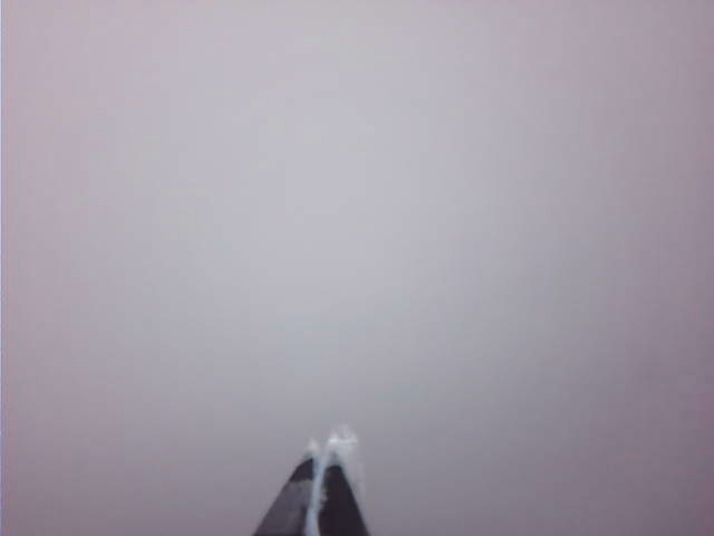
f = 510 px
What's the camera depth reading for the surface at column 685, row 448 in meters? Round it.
0.65 m

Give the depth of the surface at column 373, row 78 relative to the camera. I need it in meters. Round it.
0.58 m

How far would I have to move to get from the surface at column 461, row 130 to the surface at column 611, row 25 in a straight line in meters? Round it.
0.20 m

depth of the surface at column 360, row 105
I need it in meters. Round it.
0.58 m

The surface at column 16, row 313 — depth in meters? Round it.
0.64 m

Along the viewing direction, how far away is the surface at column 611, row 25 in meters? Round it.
0.56 m

